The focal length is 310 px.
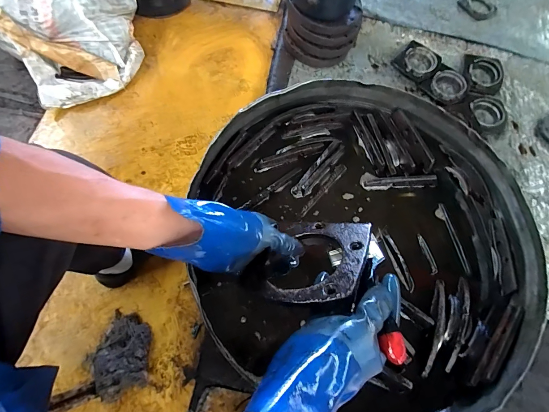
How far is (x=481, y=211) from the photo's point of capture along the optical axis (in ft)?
1.970

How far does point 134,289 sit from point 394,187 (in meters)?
0.693

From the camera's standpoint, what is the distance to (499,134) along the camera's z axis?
3.444 ft

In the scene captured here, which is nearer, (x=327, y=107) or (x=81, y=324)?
(x=327, y=107)

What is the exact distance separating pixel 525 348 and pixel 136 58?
1.258 metres

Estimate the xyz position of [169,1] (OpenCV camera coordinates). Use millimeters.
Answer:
(-414, -802, 1214)

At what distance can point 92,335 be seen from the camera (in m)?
0.771

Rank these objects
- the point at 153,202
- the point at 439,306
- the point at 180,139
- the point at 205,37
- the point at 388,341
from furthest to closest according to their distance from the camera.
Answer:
the point at 205,37, the point at 180,139, the point at 439,306, the point at 153,202, the point at 388,341

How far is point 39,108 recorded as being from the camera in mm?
996

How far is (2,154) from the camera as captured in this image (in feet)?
0.971

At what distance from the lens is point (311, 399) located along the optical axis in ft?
0.775

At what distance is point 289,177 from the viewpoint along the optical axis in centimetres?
57.7

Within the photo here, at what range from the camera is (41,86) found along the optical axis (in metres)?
0.945

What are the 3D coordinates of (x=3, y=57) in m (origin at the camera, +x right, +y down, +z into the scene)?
(-0.907, -0.497, 1.035)

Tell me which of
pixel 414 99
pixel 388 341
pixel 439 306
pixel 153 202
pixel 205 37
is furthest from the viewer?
pixel 205 37

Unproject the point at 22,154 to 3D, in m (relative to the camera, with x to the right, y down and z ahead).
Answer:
(-0.247, -0.051, 0.304)

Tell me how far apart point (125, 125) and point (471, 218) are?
1.013 metres

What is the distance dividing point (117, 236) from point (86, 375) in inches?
23.47

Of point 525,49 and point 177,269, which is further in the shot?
point 525,49

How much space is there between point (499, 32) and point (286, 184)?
138.5cm

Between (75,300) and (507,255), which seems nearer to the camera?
(507,255)

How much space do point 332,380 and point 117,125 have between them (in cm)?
102.5

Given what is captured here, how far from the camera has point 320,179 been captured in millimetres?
580
